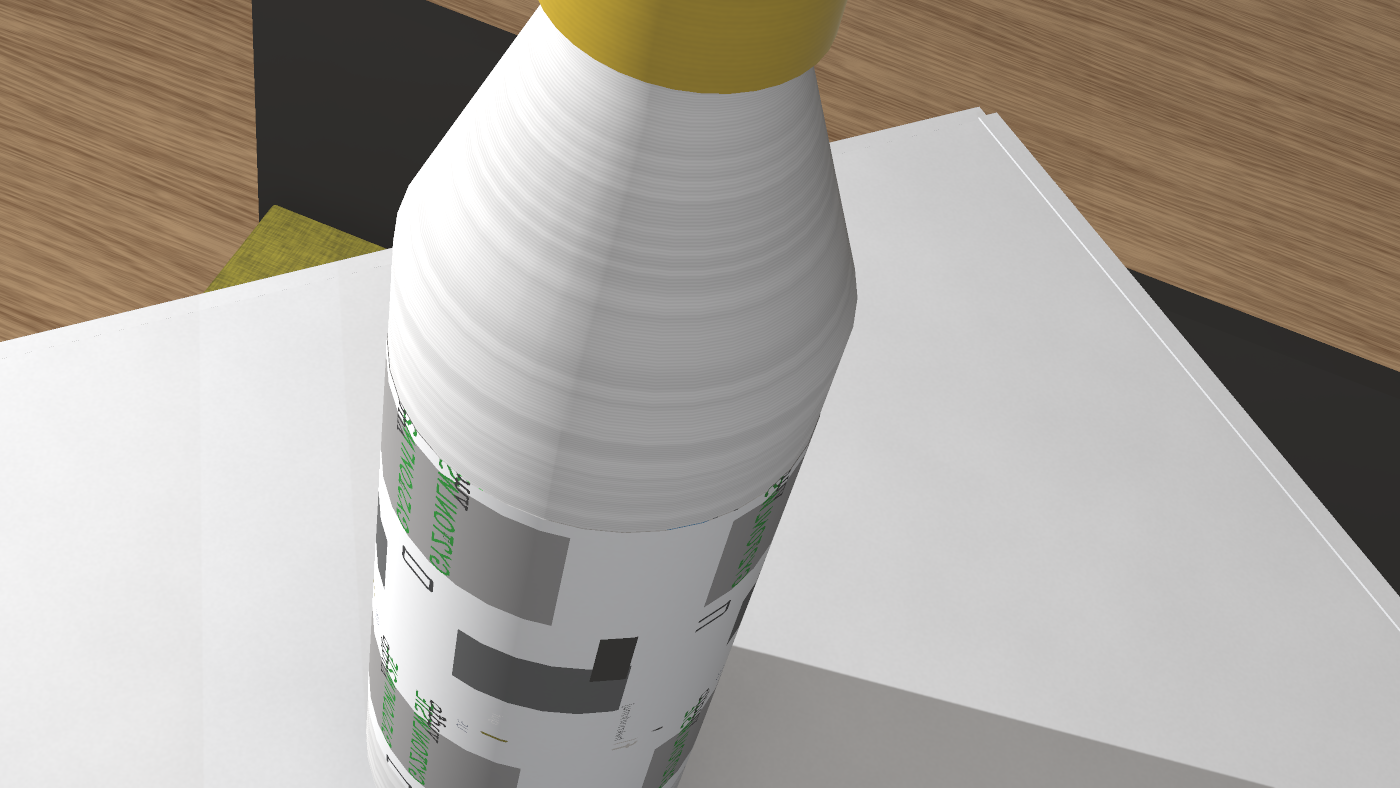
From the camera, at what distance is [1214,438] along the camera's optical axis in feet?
1.141

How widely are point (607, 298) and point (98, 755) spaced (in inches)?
5.72

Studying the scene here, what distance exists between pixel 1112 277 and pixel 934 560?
0.094 m

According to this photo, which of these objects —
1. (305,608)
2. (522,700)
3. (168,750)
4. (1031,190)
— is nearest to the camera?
(522,700)

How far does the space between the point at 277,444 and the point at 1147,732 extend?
0.165 metres

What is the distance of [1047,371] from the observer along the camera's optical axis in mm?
351

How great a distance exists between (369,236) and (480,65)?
17.9 centimetres

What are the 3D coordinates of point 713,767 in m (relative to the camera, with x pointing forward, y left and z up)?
(0.280, -0.002, -0.063)

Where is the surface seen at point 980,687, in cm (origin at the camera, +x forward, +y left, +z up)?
(30.0, -5.0, -5.3)

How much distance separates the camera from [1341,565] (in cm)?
33.3

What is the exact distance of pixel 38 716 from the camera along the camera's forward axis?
10.43 inches

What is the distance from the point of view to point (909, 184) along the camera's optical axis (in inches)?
14.96

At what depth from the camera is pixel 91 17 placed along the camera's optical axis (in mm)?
2334

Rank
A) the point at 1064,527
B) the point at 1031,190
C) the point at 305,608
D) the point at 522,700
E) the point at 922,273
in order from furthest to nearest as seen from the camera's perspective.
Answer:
the point at 1031,190
the point at 922,273
the point at 1064,527
the point at 305,608
the point at 522,700

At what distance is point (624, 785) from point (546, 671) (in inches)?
1.54

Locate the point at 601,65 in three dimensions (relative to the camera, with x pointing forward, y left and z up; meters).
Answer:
(0.155, 0.009, 0.030)

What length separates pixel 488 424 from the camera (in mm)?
177

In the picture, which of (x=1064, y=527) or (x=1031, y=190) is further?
(x=1031, y=190)

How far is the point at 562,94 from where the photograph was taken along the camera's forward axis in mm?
159

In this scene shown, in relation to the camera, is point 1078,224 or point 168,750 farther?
point 1078,224

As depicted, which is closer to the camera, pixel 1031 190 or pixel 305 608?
pixel 305 608

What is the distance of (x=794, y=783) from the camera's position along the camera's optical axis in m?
0.281

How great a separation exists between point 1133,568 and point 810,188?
6.99 inches
